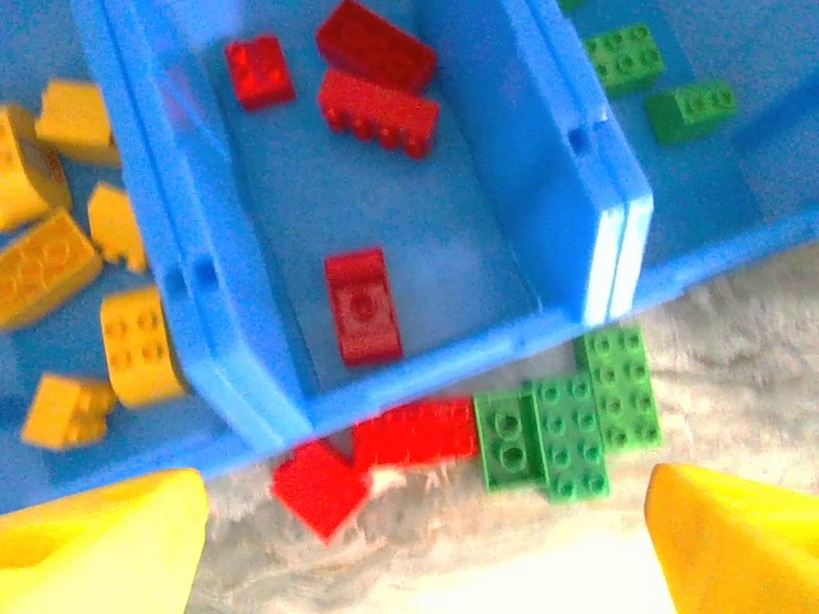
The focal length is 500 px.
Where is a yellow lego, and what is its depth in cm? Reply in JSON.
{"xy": [74, 124], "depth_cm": 26.2}
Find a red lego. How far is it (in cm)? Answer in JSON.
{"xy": [356, 39], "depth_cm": 28.1}
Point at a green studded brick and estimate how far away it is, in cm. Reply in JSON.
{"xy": [683, 114], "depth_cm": 27.5}
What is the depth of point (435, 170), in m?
0.294
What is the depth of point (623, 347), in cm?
26.4
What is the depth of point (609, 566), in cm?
26.6
